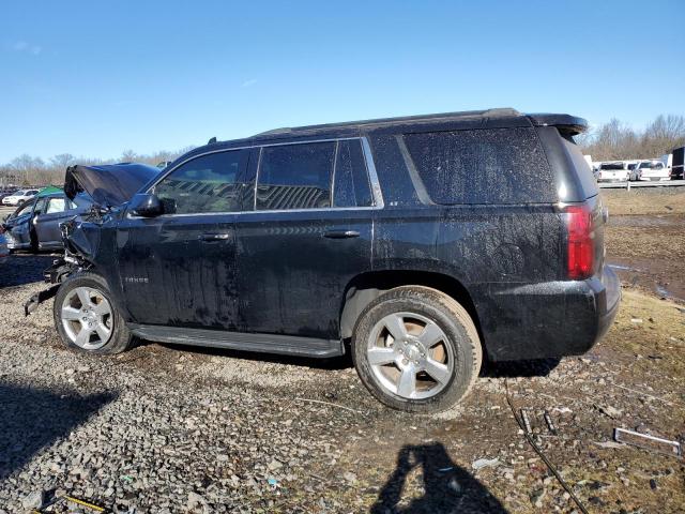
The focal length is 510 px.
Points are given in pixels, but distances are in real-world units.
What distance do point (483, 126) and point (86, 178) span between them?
5.22 metres

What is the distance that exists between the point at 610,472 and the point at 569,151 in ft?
6.38

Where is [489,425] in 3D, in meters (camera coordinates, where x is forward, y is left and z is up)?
(3.39, -0.97, -1.11)

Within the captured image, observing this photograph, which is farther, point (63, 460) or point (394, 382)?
point (394, 382)

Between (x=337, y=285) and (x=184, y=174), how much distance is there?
1761mm

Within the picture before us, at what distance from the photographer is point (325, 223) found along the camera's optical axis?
144 inches

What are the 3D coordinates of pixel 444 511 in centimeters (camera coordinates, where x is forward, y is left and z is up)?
(253, -50, -125)

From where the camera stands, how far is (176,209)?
4348 millimetres

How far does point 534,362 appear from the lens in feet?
14.6

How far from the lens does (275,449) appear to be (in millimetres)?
3145

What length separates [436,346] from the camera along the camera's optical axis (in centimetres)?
357

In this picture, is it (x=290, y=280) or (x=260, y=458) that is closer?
(x=260, y=458)

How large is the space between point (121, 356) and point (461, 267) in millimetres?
3395

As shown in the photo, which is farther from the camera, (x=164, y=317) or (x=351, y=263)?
(x=164, y=317)

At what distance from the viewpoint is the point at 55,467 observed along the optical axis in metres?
2.96

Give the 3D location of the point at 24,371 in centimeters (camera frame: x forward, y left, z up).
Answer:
(459, 284, -102)

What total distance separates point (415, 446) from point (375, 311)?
936mm

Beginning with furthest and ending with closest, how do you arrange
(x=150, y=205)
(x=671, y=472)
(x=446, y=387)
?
(x=150, y=205), (x=446, y=387), (x=671, y=472)

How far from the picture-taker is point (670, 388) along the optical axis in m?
3.88

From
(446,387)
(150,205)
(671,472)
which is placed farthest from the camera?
(150,205)

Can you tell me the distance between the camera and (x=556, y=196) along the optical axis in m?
3.15

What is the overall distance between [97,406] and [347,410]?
184 cm

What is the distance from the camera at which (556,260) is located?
124 inches
